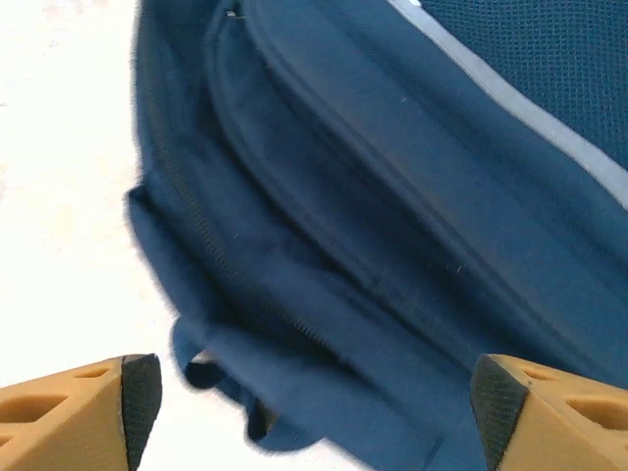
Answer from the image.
Across the image, toward the backpack at [345, 132], which way does the zip at [164, 152] need to go? Left or right? Format: JSON
Answer:
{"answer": "right"}
Will moving the gripper forward by 3 centimeters undershoot the zip at [164, 152] at the fingertips? Format: JSON
Answer:
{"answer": true}
